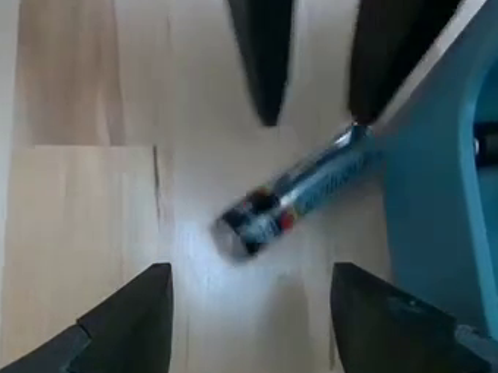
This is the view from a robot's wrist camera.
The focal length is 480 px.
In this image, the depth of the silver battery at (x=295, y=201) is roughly 0.125 m.
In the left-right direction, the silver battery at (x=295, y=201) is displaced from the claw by 0.013 m to the right.
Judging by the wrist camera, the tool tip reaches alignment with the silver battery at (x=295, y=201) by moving up.
